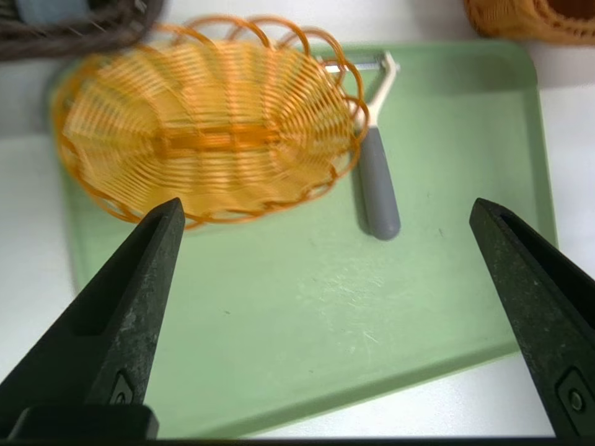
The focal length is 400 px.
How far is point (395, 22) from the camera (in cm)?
32.1
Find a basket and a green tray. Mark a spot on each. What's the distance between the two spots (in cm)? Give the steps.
Basket: at (206, 121), depth: about 26.4 cm
Green tray: at (324, 316), depth: about 30.3 cm
Offset in the image plane: about 16.1 cm
Depth offset = 30.3 - 26.4 = 3.9 cm
Distance = sqrt(offset in the image plane^2 + depth offset^2) = sqrt(16.1^2 + 3.9^2) = 16.6 cm
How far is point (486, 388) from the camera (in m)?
0.341
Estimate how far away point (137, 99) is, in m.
0.241
